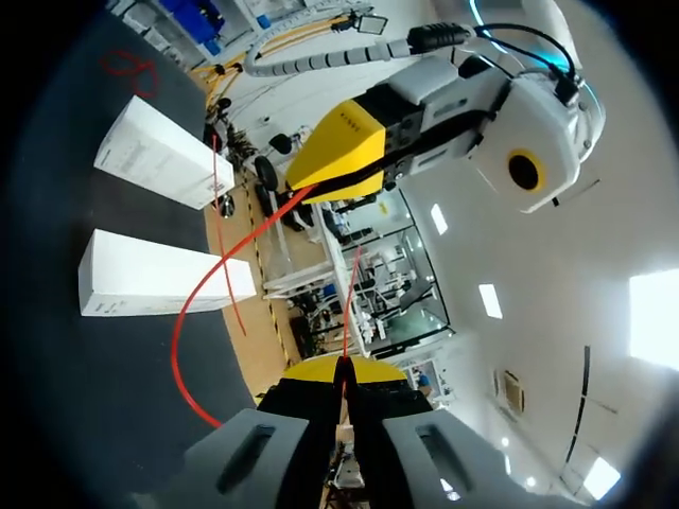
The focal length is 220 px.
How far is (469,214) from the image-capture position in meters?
3.095

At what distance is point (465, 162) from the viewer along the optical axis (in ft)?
8.733

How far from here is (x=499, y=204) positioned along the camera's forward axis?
220.9 cm

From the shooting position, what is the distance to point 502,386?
2.762 meters

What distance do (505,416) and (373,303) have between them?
3398mm

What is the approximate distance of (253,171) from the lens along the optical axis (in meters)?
2.475

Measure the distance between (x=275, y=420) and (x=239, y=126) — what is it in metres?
3.065

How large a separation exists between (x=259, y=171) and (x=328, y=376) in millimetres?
1719

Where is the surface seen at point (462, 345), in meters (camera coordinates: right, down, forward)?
(2.397, 1.762, 3.906)

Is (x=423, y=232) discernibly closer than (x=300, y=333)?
No

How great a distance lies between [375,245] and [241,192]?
403.6 cm

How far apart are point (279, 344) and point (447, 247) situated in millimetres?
3937

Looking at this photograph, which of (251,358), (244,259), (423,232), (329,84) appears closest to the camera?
(251,358)

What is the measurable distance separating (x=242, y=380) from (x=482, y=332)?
439.8 cm

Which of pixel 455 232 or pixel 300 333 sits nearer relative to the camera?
pixel 300 333

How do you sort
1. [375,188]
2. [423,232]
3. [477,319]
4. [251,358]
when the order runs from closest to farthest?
[375,188] < [251,358] < [477,319] < [423,232]

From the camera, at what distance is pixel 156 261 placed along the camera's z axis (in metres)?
0.178

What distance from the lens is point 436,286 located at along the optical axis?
17.870ft

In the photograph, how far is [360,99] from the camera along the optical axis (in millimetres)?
81

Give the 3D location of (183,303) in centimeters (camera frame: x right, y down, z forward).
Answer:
(-21.4, 5.9, 23.4)

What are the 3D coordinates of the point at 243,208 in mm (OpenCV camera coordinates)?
(-1043, -523, 2086)

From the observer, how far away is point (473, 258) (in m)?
3.366

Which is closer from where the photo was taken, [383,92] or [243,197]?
[383,92]
